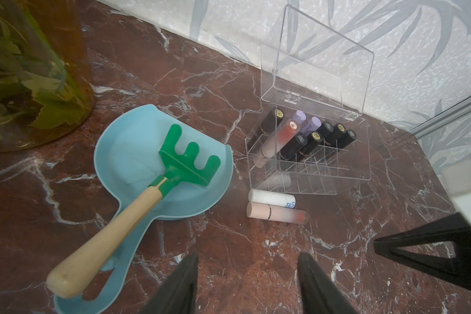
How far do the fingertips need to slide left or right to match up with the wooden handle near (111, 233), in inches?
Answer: From here, 4.1 inches left.
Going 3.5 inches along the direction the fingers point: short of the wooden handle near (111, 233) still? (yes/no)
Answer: No.
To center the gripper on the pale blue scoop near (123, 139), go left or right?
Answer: Left, that's it.
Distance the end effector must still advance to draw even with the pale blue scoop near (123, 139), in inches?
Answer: Approx. 5.6 inches.
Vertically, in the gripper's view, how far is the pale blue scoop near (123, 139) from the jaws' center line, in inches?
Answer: You need 0.4 inches up.
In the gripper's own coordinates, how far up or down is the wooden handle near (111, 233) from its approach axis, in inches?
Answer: You'd move 0.8 inches down.
